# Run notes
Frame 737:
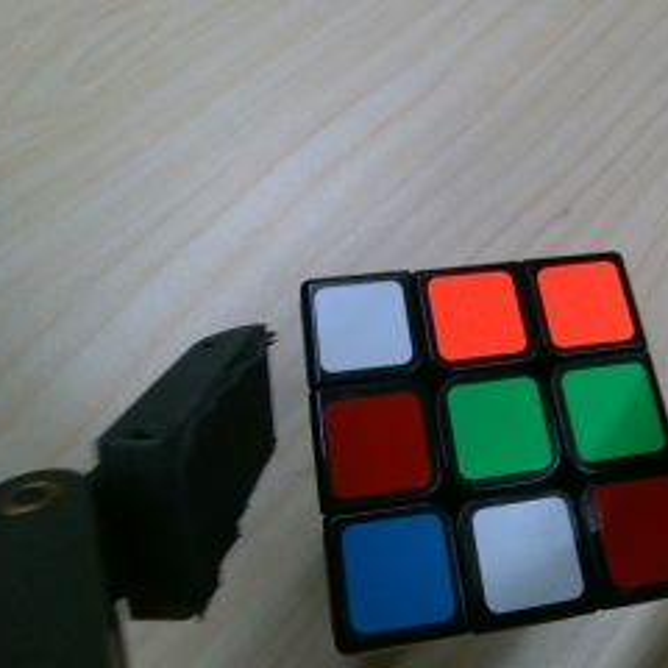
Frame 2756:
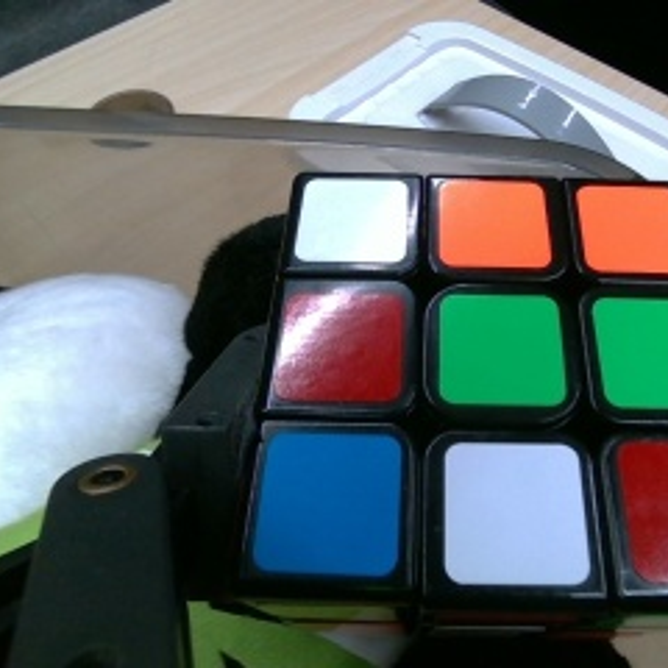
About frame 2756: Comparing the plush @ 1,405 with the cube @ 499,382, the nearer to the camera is the cube.
